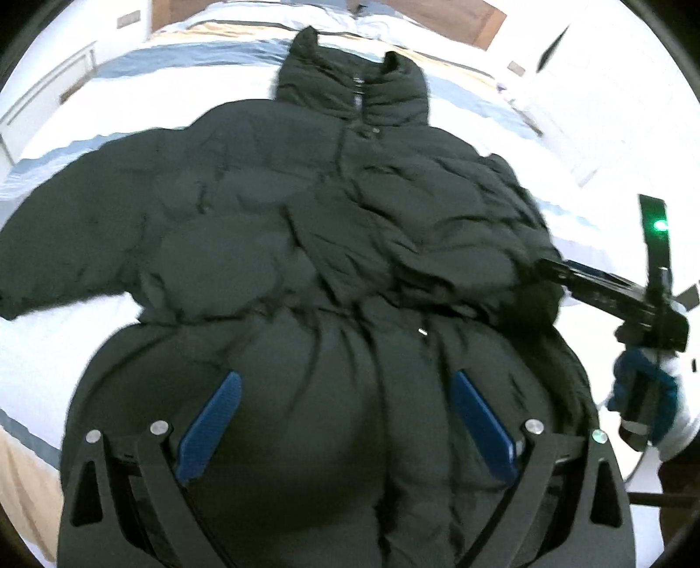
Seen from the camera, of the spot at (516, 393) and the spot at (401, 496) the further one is the spot at (516, 393).
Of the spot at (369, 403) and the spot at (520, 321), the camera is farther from the spot at (520, 321).
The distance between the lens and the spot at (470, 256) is 0.205 meters.
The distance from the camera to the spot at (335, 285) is 0.189 meters.
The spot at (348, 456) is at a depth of 0.128 meters.
